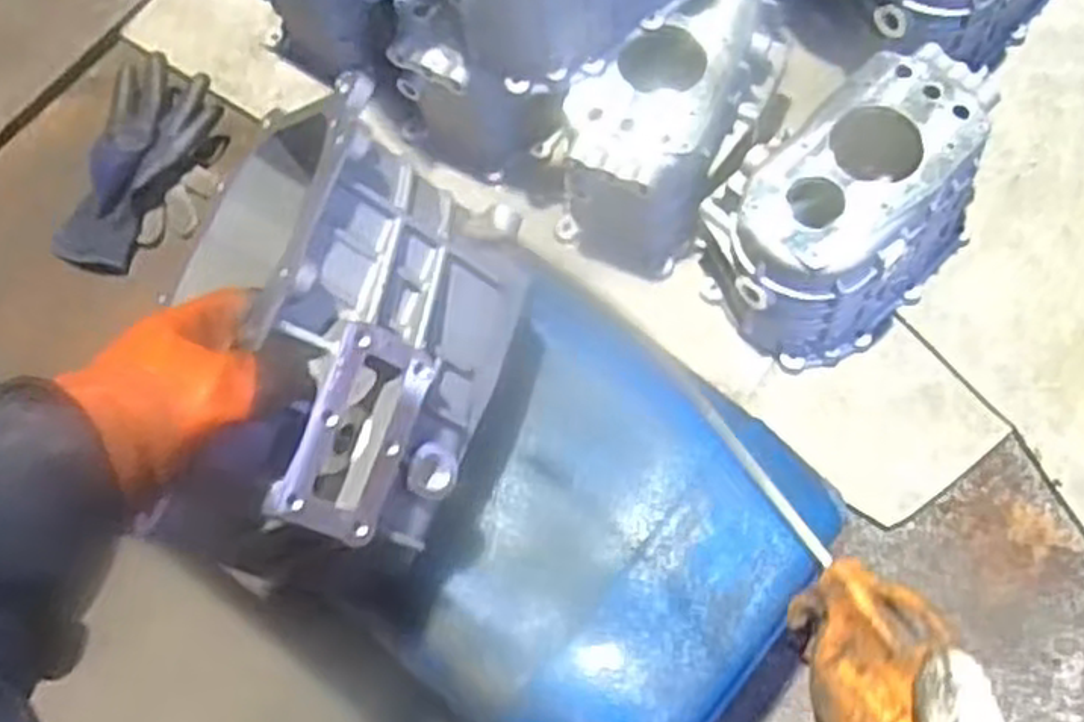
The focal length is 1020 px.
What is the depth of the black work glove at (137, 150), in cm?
103.7
